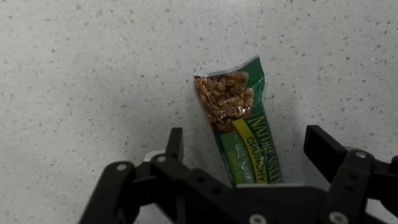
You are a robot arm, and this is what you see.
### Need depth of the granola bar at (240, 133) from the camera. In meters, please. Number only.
0.159

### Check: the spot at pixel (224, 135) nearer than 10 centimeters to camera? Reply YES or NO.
NO

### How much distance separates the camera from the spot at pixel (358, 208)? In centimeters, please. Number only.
7.2

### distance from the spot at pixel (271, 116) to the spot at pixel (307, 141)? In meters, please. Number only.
0.034

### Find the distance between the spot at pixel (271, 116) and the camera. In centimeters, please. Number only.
18.0

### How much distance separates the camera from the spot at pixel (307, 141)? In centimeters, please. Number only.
15.8

